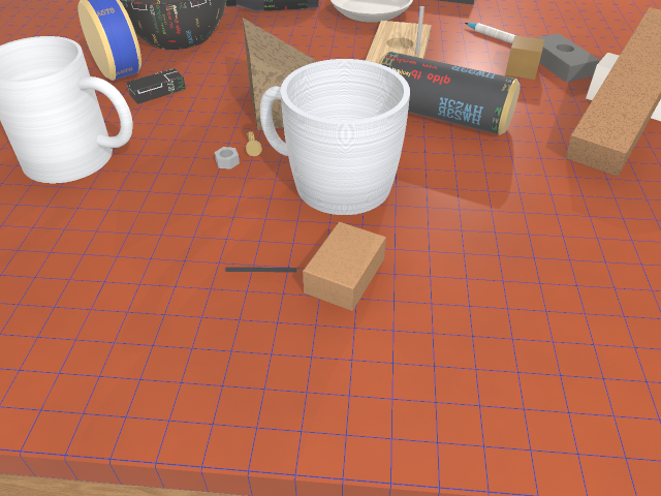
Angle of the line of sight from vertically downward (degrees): 46
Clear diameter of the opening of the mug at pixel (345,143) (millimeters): 89
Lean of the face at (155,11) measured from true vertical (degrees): 4
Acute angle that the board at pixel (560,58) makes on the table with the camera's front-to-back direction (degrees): 21
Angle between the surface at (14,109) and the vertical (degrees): 0
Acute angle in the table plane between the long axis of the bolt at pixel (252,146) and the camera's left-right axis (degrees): 77
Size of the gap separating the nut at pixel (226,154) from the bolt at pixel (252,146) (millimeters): 9
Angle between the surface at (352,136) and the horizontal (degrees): 89
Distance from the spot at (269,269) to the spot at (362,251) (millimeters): 71
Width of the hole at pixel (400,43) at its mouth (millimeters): 31
